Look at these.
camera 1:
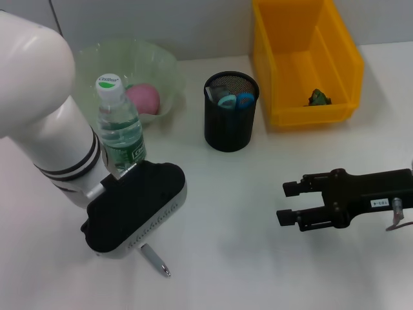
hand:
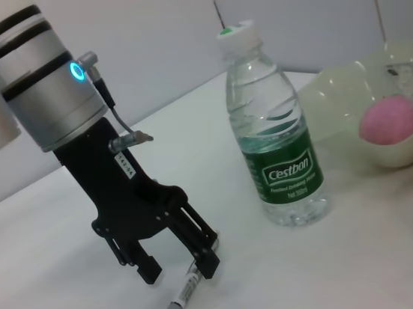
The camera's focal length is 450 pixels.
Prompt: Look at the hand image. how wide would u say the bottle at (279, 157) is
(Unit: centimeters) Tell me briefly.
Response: Looks like 5.7cm.

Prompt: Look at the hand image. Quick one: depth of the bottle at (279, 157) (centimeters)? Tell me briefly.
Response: Somewhere near 36.4cm.

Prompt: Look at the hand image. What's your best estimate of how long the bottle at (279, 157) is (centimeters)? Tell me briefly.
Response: About 17.6cm.

